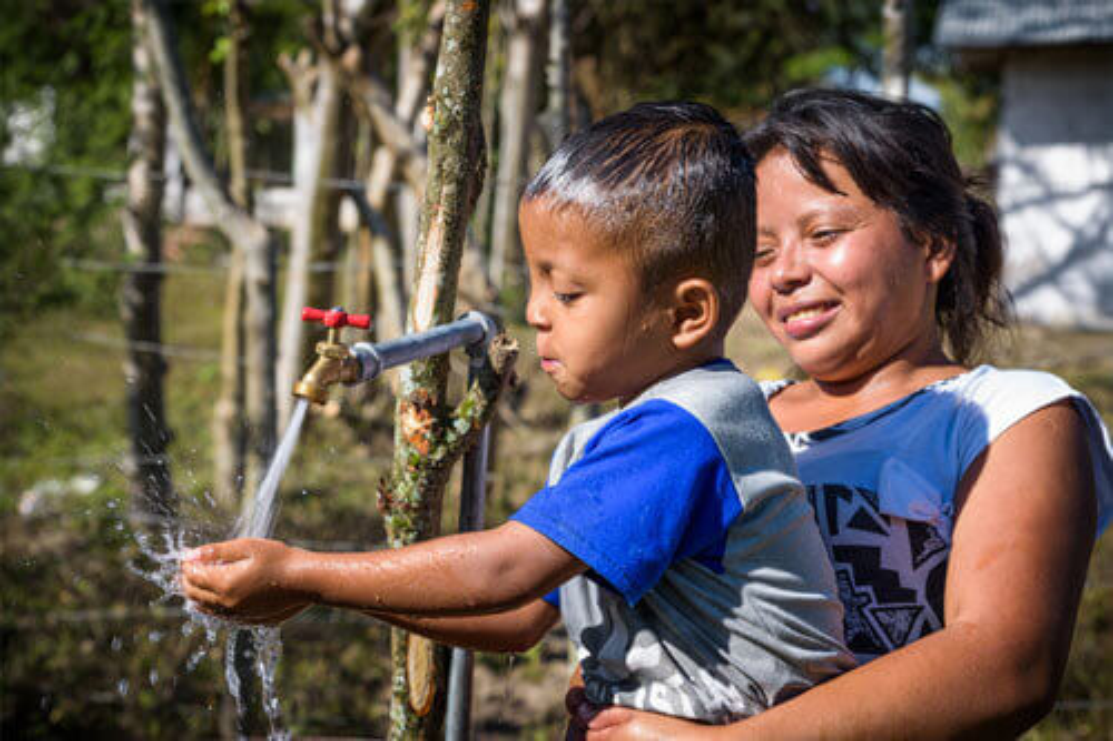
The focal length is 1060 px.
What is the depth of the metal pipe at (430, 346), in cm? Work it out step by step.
Edge pixels: (356, 362), (495, 324)
Physical size ~ 17.1 cm
Size in pixels = sqrt((495 - 356)**2 + (362 - 324)**2) = 144 px
Distance = focal length * physical size / size in pixels = 1060 * 17.1 / 144 = 125.9 cm
